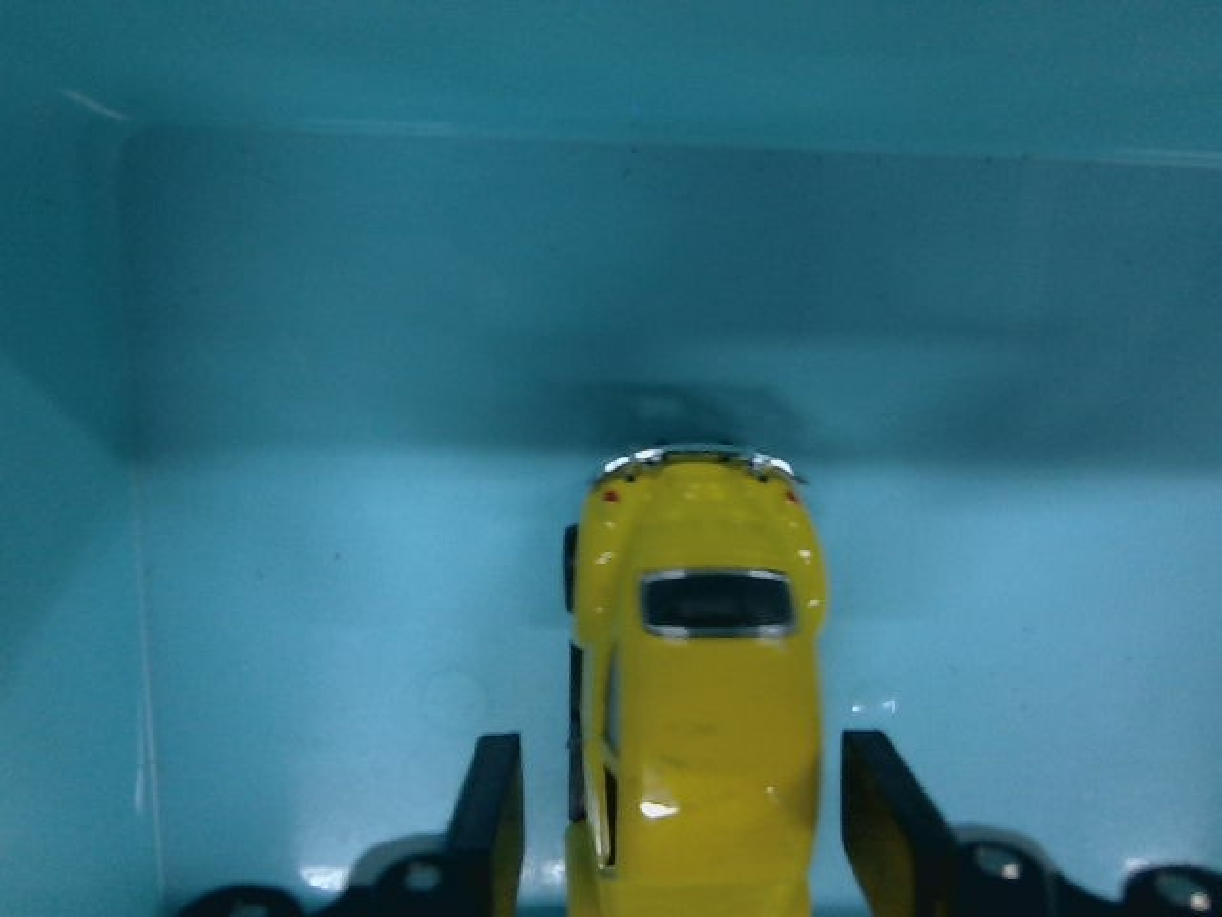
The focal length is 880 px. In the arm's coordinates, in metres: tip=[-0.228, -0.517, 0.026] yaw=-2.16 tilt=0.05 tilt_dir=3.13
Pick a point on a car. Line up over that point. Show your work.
Car: pixel (694, 558)
Going straight down, the gripper lands at: (682, 784)
Offset right in the image ≈ 0.001 m
Offset up in the image ≈ 0.043 m
Image right, in the arm's axes = (cos(yaw), sin(yaw)) = (cos(-2.16), sin(-2.16)) = (-0.556, -0.831)
Image up, in the arm's axes = (-sin(yaw), cos(yaw)) = (0.831, -0.556)
Move = offset right × image right + offset up × image up = 0.001 × (-0.556, -0.831) + 0.043 × (0.831, -0.556) = (0.035, -0.025) m
Target = tip + move = (-0.228, -0.517) + (0.035, -0.025) = (-0.193, -0.542) m
Distance to move = √(0.035² + (-0.025)²) = 0.043 m
Lined up before the move (within 0.02 m)? 0.043 ≥ 0.02, so no
